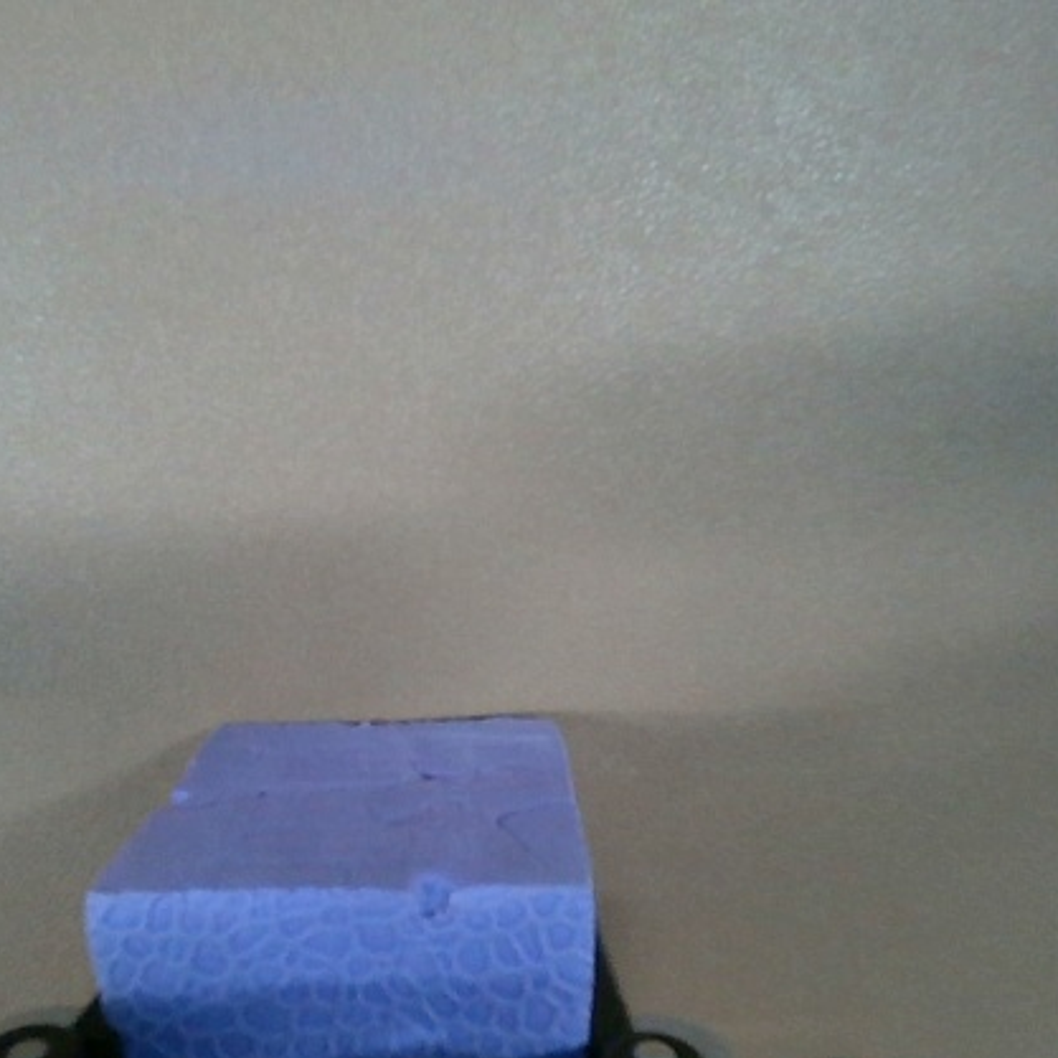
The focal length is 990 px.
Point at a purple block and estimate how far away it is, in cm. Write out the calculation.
Location: (343, 940)
Edge pixels: (97, 967), (592, 967)
Size in the image = 592 - 97 = 495 px
Physical size: about 5.7 cm
Depth = focal length * physical size / size in the image = 990 * 5.7 / 495 = 11.4 cm
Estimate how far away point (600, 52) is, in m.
0.14
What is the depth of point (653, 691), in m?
0.17
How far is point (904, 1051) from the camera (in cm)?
18.2
